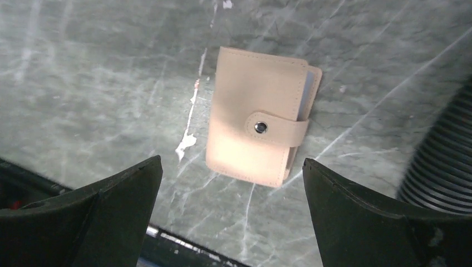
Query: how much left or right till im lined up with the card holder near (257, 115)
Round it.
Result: 2 centimeters to the right
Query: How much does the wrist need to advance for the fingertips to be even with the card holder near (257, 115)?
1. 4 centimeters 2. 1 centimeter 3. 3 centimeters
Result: 1
